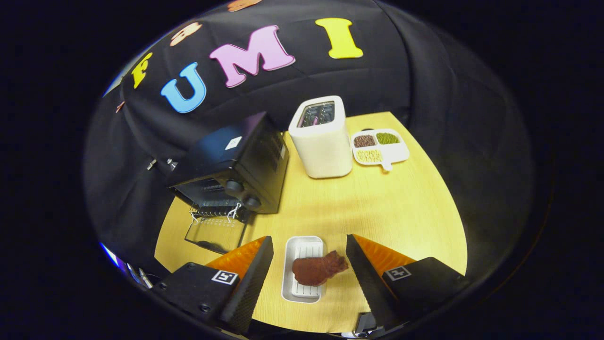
- Give me the range from the camera to point (412, 151).
- ~0.336 m.
- Does point (390, 140) fall at a range of less than 0.9 m from the camera? Reply YES or NO.
- YES.
- Guess how far point (281, 257) is from the lens.
- ~0.280 m.
- What's the distance from my viewpoint to point (337, 151)?
- ~0.318 m.
- nearer the camera? point (284, 151) or point (276, 234)
- Point (276, 234).
